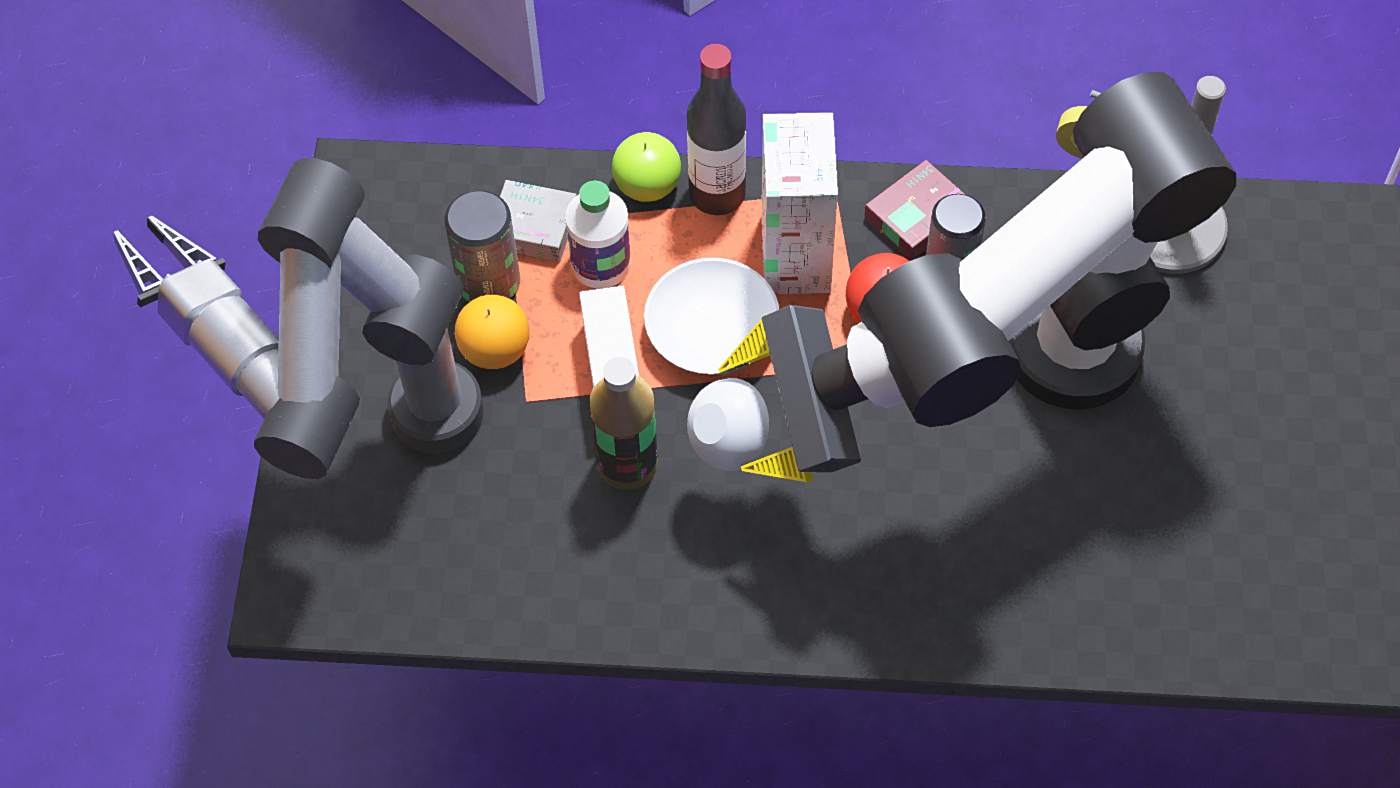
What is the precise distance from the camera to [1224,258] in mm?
2382

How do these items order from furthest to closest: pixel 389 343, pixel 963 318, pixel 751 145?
1. pixel 751 145
2. pixel 389 343
3. pixel 963 318

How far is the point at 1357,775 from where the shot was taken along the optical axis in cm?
277.7

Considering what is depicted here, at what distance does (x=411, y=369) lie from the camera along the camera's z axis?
2.175 meters

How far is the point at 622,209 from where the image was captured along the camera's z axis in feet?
7.564

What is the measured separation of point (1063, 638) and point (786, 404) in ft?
1.181

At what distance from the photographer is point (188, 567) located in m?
2.935

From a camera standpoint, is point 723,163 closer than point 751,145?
Yes

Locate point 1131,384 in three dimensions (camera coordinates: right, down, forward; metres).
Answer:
(0.432, -0.010, 2.303)

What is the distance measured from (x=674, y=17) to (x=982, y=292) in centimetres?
147.9

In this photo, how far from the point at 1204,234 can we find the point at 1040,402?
263 millimetres

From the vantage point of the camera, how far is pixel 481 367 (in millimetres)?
2303

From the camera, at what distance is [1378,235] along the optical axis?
7.852ft

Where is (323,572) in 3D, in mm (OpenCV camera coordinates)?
(-363, 172, 2219)

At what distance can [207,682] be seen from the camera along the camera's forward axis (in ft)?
9.372

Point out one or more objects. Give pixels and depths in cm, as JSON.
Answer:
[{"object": "box", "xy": [798, 202], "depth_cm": 222.1}]

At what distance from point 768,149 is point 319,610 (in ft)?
2.035

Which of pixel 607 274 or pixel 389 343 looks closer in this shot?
pixel 389 343
